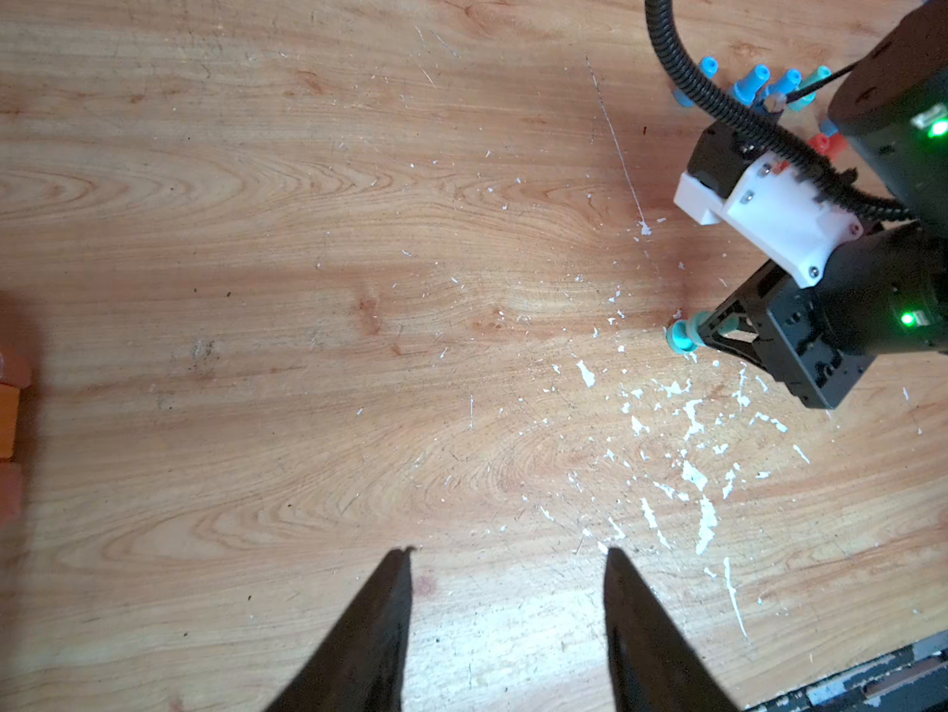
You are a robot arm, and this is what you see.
Would the hand remain short of the teal stamp at (684,340) following a 18 cm forward move along its axis?
Answer: Yes.
How far is the teal stamp at (684,340) laterally from where the fingertips are in centimeters? Roughly is fine. Tell me briefly.
Answer: For the teal stamp at (684,340): 15 cm to the right.
